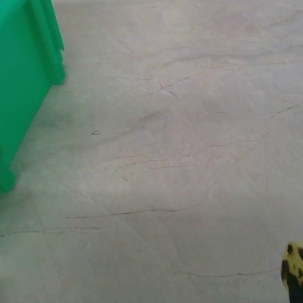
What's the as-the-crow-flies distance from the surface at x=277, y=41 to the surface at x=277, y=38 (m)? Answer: 0.003 m
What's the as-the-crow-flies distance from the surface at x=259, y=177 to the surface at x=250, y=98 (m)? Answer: 0.060 m
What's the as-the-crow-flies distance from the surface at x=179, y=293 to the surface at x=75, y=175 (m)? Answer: 0.085 m
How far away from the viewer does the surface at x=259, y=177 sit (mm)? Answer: 181 mm
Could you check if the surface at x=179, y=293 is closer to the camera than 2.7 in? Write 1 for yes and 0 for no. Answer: 0
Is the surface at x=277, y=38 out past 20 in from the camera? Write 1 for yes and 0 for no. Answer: 0
